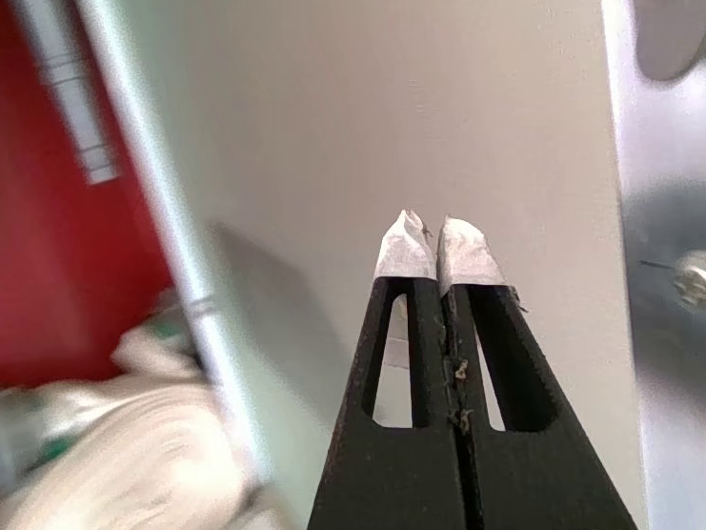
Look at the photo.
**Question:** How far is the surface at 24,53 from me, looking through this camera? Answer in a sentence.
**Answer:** I'd estimate 61 centimetres.

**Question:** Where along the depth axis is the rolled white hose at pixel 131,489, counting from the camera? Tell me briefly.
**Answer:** Estimated at 63 centimetres.

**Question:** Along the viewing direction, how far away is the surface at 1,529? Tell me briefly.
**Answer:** Maybe 55 centimetres.

